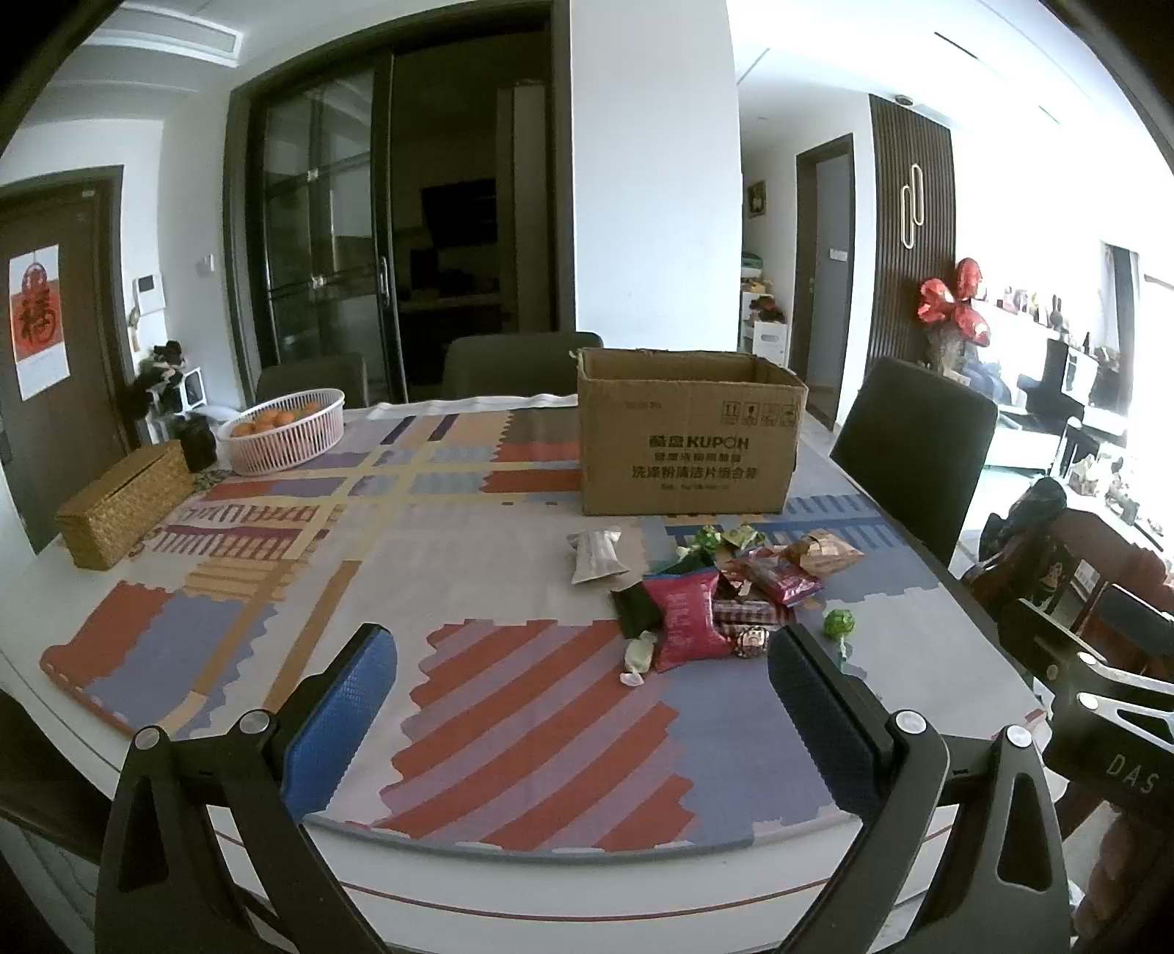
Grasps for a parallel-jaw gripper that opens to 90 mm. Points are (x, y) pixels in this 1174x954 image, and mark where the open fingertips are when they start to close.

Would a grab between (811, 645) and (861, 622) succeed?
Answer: Yes

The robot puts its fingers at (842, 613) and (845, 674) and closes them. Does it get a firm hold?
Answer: Yes

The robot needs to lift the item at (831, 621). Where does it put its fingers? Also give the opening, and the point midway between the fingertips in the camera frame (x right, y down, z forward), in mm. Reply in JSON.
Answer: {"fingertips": [[820, 645], [861, 634]], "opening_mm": 43, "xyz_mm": [204, 110, 299]}

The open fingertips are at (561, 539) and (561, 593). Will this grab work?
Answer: No

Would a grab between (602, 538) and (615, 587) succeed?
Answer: Yes

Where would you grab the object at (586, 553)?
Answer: [[564, 564], [625, 559]]

